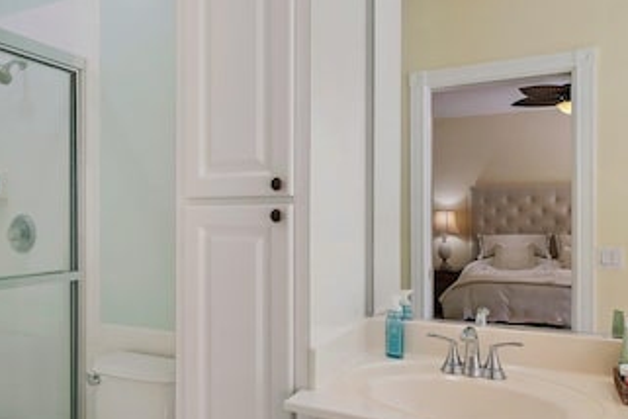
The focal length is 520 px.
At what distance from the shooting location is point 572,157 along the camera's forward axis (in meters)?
1.38

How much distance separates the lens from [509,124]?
4.76 feet

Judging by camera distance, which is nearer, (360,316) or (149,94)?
(360,316)

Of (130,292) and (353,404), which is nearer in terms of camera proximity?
(353,404)

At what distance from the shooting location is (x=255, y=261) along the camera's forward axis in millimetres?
1225

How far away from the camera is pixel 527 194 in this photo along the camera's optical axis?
1.42 meters

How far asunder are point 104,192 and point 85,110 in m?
0.35

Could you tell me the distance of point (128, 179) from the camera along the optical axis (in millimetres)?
1986

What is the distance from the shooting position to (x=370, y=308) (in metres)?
1.58

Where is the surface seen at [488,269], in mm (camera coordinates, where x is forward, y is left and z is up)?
(1479, -477, -168)

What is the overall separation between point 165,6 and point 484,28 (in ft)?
3.75

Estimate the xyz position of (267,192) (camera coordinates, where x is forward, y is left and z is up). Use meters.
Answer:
(1.22, 0.12, 0.04)

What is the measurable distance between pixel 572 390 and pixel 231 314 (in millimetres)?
813

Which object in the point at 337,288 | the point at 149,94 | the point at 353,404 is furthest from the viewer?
the point at 149,94

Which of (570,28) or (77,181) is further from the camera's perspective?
(77,181)

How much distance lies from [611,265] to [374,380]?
66 cm

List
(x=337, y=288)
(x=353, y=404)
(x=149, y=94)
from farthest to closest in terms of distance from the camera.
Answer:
(x=149, y=94) > (x=337, y=288) > (x=353, y=404)

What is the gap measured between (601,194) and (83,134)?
1829 millimetres

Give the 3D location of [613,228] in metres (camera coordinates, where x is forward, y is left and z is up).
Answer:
(1.35, -0.74, -0.05)

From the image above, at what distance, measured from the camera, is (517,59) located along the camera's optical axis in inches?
56.6

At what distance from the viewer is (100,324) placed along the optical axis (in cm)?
202

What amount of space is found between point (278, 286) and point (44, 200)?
1.32m

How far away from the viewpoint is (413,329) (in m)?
1.51
